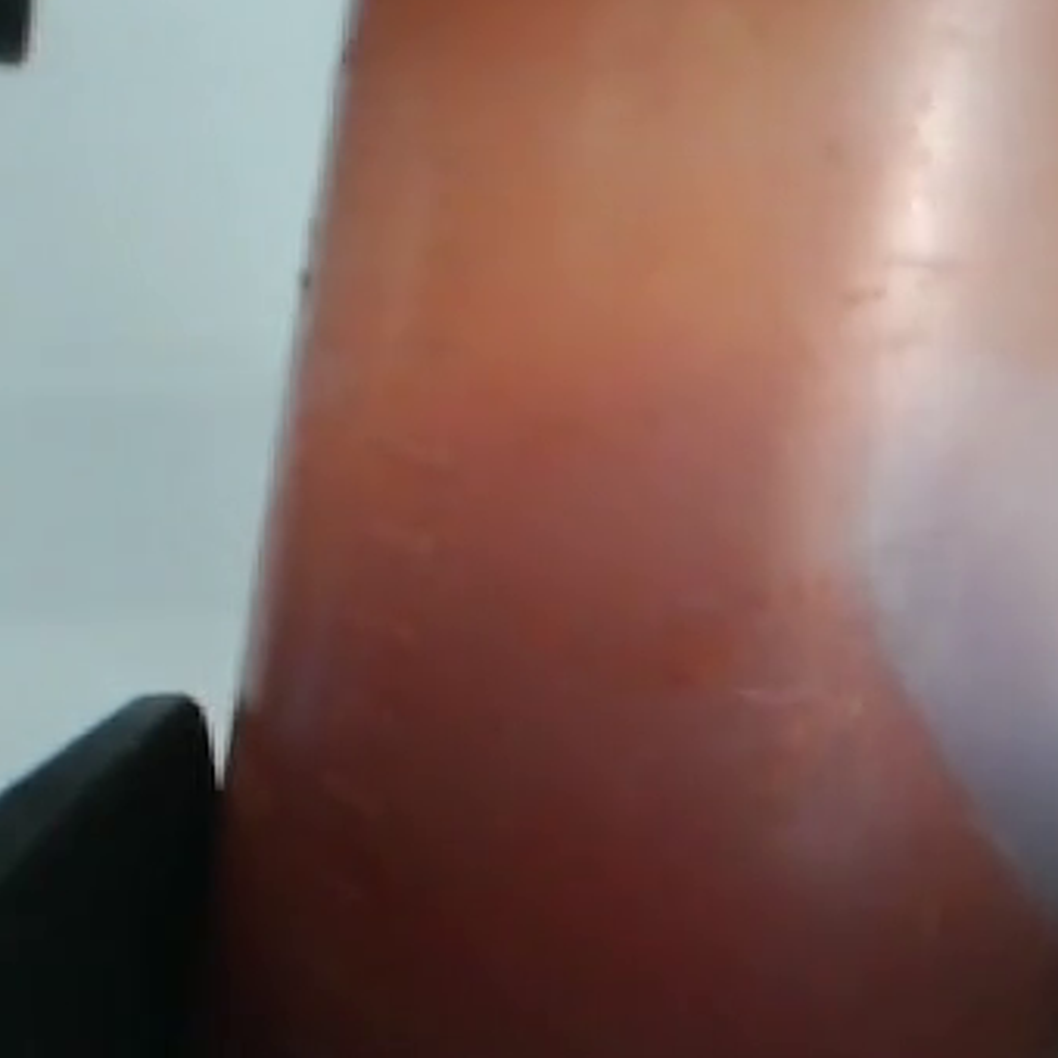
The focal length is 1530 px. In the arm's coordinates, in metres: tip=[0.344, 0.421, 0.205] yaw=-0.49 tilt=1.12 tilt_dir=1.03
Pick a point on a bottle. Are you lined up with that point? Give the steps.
Bottle: at (832, 144)
Going straight down, the gripper lands at: (629, 885)
Offset right in the image: about 0.001 m
Offset up in the image: about 0.009 m
Image right, in the arm's axes = (cos(yaw), sin(yaw)) = (cos(-0.49), sin(-0.49)) = (0.882, -0.471)
Image up, in the arm's axes = (-sin(yaw), cos(yaw)) = (0.471, 0.882)
Move = offset right * image right + offset up * image up = 0.001 * (0.882, -0.471) + 0.009 * (0.471, 0.882) = (0.005, 0.007) m
Goal = tip + move = (0.344, 0.421) + (0.005, 0.007) = (0.349, 0.428) m
Distance to move = sqrt(0.005^2 + 0.007^2) = 0.009 m
Lined up (within 0.02 m)? 0.009 < 0.02, so yes
